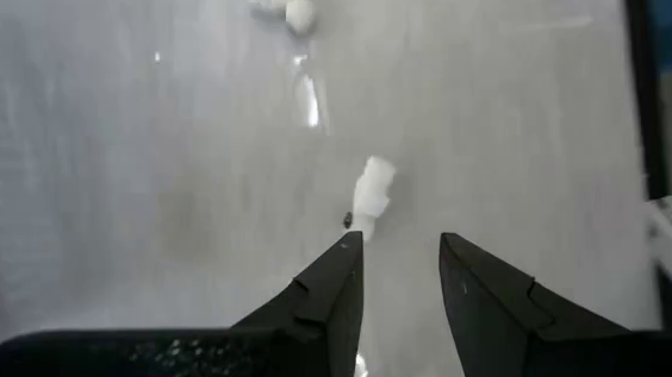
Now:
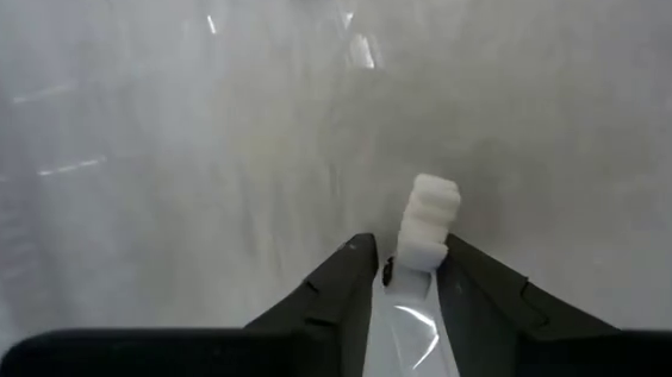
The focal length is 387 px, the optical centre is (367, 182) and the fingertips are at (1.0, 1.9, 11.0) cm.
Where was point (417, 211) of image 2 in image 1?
[369, 177]
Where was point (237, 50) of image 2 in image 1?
[249, 73]
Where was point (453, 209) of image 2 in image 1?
[391, 177]
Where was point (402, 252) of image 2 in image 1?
[357, 204]
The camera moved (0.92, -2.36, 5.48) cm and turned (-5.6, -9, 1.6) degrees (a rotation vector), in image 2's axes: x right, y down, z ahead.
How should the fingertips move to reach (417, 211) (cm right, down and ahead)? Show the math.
In image 1: (369, 177)
Lens distortion: small
With the camera's turn undone = (369, 177) rotated by (5.6, 9, -1.6) degrees = (430, 138)
Parallax in y = 138 − 211 = -73 px
Pixels from centre = 138 − 182 = -44 px
Depth = (focal length × move down − pixels from centre × move ahead) / parallax = (387 × (-2.36) − (-44) × 5.48) / (-73) = (-913.32 − (-241.12)) / (-73) = -672.2 / (-73) = 9.2 cm
Right of the camera = (x − centre x) × depth / focal length = (417 − 367) × 9.2 / 387 = 1.2 cm
Down from the camera = (y − centre y) × depth / focal length = (211 − 182) × 9.2 / 387 = 0.7 cm
Offset = (right, down, depth) − fingertips = (1.2, 0.7, 9.2) − (1.0, 1.9, 11.0) = (0.2, -1.2, -1.8) cm
Between the fingers? maybe
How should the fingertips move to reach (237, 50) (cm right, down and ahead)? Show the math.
In image 1: (249, 73)
Lens distortion: small
With the camera's turn undone = (249, 73) rotated by (5.6, 9, -1.6) degrees = (307, 38)
Parallax in x = 307 − 237 = 70 px
Pixels from centre = 307 − 367 = -60 px
Depth = (focal length × move right − pixels from centre × move ahead) / parallax = (387 × 0.92 − (-60) × 5.48) / 70 = (356.04 − (-328.8)) / 70 = 684.84 / 70 = 9.8 cm
Right of the camera = (x − centre x) × depth / focal length = (237 − 367) × 9.8 / 387 = -3.3 cm
Down from the camera = (y − centre y) × depth / focal length = (50 − 182) × 9.8 / 387 = -3.3 cm
Offset = (right, down, depth) − fingertips = (-3.3, -3.3, 9.8) − (1.0, 1.9, 11.0) = (-4.3, -5.2, -1.2) cm
Between the fingers? no
